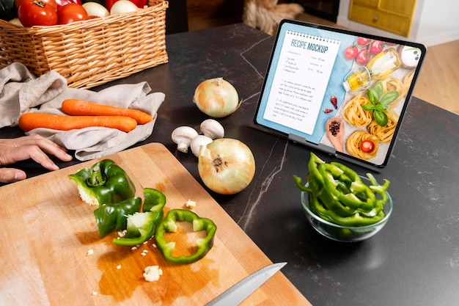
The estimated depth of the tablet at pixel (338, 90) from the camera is 99 centimeters.
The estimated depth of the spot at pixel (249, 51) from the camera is 151 centimeters.
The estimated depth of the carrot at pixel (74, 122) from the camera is 116 centimeters.
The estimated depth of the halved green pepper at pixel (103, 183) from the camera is 95 centimeters.
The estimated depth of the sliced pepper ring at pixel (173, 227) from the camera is 89 centimeters.
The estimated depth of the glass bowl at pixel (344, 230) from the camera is 82 centimeters.
